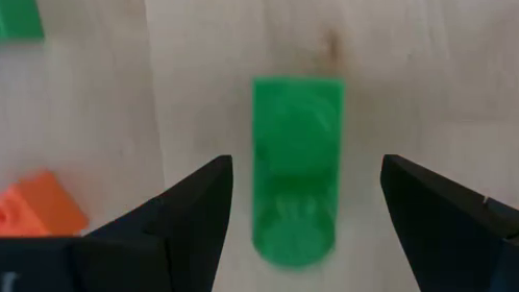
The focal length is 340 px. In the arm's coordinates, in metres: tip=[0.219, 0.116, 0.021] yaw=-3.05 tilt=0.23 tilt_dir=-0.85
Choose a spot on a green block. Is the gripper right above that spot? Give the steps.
Green block: at (297, 169)
Where the gripper would land: (307, 166)
Error right in the picture ≈ -0.003 m
Error up in the picture ≈ 0.001 m
Picture right, in the arm's axes = (cos(yaw), sin(yaw)) = (cos(-3.05), sin(-3.05)) = (-0.996, -0.091)
Picture up, in the arm's axes = (-sin(yaw), cos(yaw)) = (0.091, -0.996)
Move = error right × picture right + error up × picture up = -0.003 × (-0.996, -0.091) + 0.001 × (0.091, -0.996) = (0.003, -0.001) m
Target = tip + move = (0.219, 0.116) + (0.003, -0.001) = (0.222, 0.115) m
Length of the move = √(0.003² + (-0.001)²) = 0.003 m
Lined up (within 0.02 m)? 0.003 < 0.02, so yes
